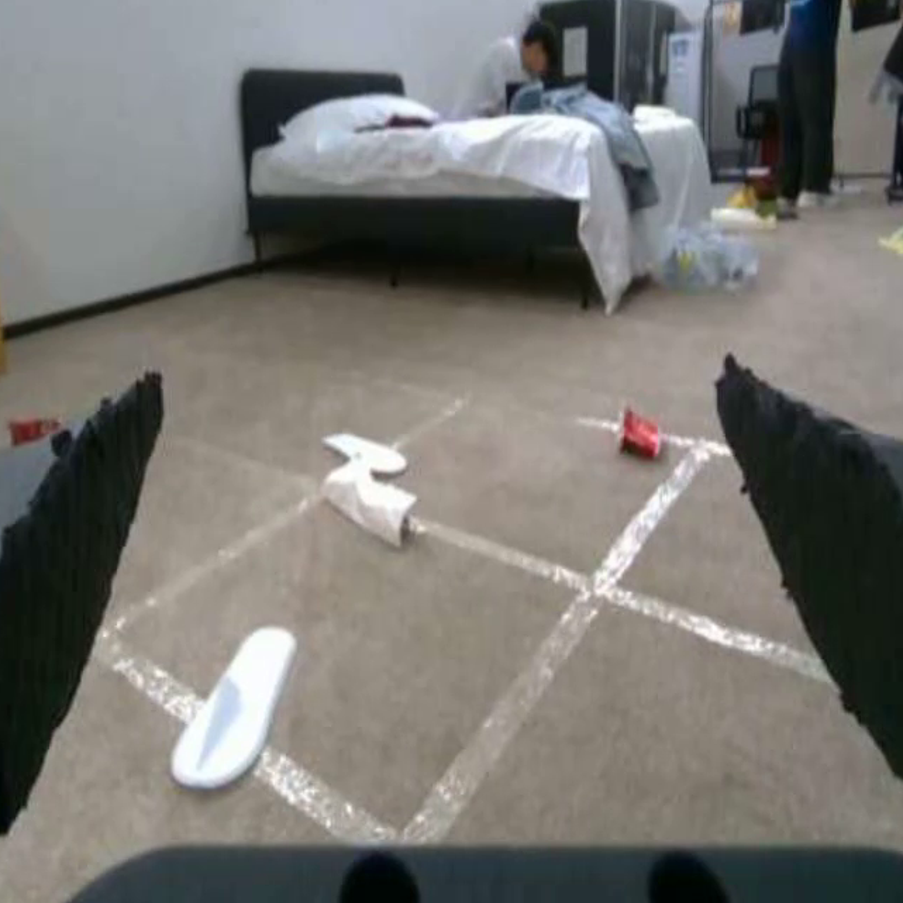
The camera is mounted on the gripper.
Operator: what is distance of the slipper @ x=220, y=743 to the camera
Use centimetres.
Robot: approx. 86.1 cm
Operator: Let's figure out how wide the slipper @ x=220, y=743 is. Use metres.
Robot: approx. 0.095 m
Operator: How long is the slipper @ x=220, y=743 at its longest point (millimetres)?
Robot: approx. 252 mm
